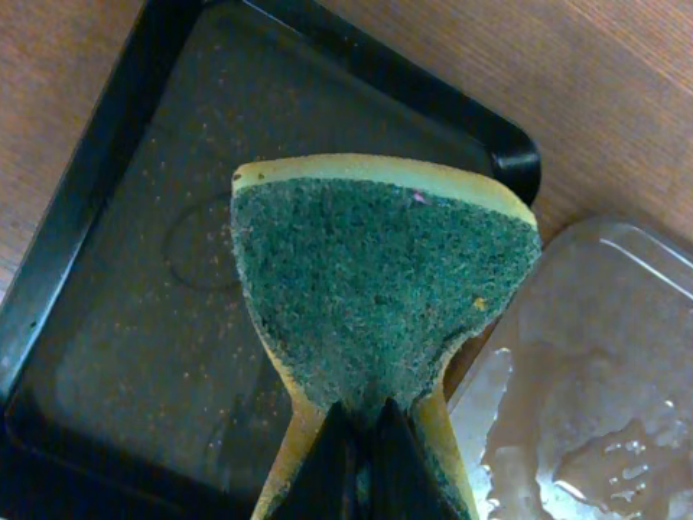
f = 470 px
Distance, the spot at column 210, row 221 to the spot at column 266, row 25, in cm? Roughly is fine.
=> 10 cm
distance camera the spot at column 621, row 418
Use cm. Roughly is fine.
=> 28 cm
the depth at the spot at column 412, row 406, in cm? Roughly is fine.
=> 9 cm
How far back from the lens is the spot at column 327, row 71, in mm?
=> 241 mm
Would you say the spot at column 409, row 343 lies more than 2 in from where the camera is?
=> yep
